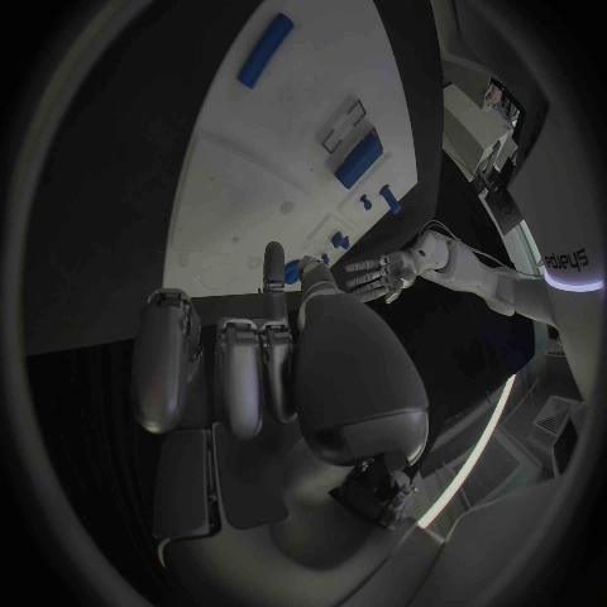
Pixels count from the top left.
* **the point at 159,259 or the point at 189,147 in front:** The point at 189,147
* **the point at 361,204 camera distance:** 275 millimetres
* **the block seen at 358,157 distance to camera:** 163 millimetres
* **the point at 180,206 range from camera:** 126 millimetres
* **the point at 189,147 to the block seen at 358,157 straight line:** 175 millimetres
* **camera range to the point at 214,151:** 107 millimetres
